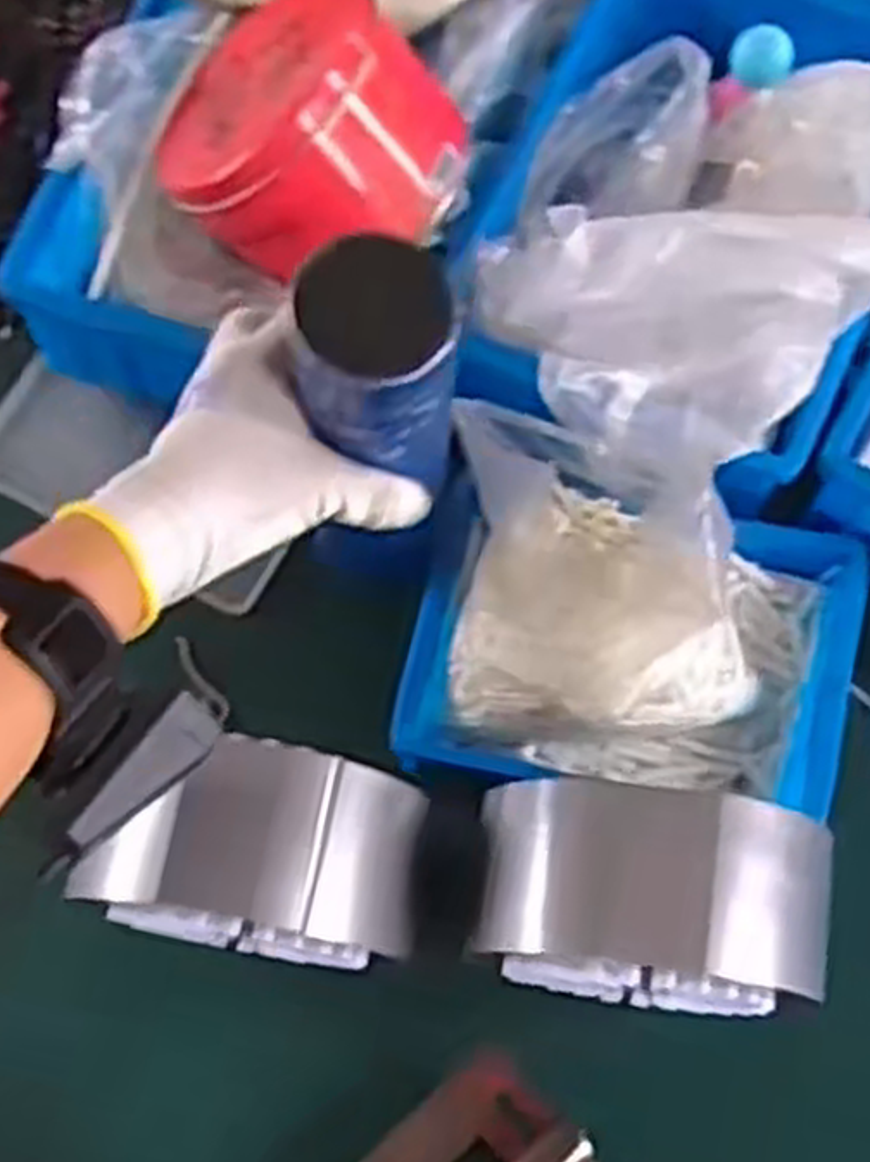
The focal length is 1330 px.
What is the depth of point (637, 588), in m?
0.552
